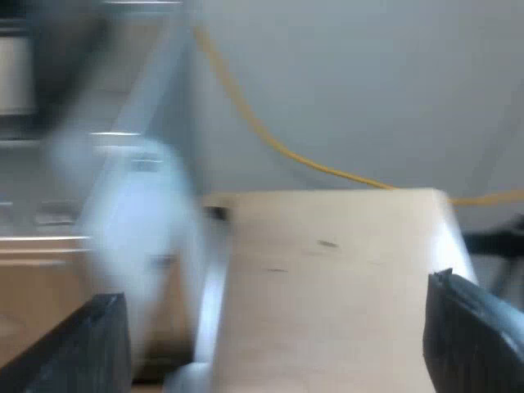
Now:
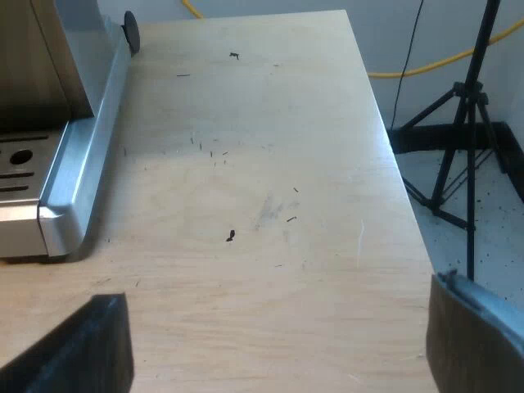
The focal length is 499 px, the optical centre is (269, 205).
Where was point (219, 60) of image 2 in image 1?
[313, 250]
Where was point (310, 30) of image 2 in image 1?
[404, 215]
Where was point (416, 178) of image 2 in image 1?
hidden
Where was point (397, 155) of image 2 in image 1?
hidden
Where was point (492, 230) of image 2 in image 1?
out of view
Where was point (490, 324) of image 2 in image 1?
on the gripper
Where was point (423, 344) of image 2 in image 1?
out of view
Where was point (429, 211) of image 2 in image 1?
hidden
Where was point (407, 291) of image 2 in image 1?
out of view
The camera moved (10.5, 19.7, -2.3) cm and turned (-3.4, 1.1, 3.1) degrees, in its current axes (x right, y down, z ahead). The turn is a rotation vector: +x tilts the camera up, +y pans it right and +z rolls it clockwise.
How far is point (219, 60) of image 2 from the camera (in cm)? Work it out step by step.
In image 1: (313, 250)
Lens distortion: small
Without the rotation = (313, 250) rotated by (3.4, -1.1, -3.1) degrees = (305, 218)
Disparity in y = 218 - 60 = 158 px
Pixels from centre = 218 - 205 = 13 px
Depth = (focal length * move down - pixels from centre * move ahead) / disparity = (499 * 19.7 - 13 * (-2.3)) / 158 = (9830.3 - (-29.9)) / 158 = 9860.2 / 158 = 62.4 cm
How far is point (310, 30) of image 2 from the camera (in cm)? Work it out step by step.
In image 1: (404, 215)
Lens distortion: small
Without the rotation = (404, 215) rotated by (3.4, -1.1, -3.1) degrees = (393, 178)
Disparity in y = 178 - 30 = 148 px
Pixels from centre = 178 - 205 = -27 px
Depth = (focal length * move down - pixels from centre * move ahead) / disparity = (499 * 19.7 - (-27) * (-2.3)) / 148 = (9830.3 - 62.1) / 148 = 9768.2 / 148 = 66.0 cm
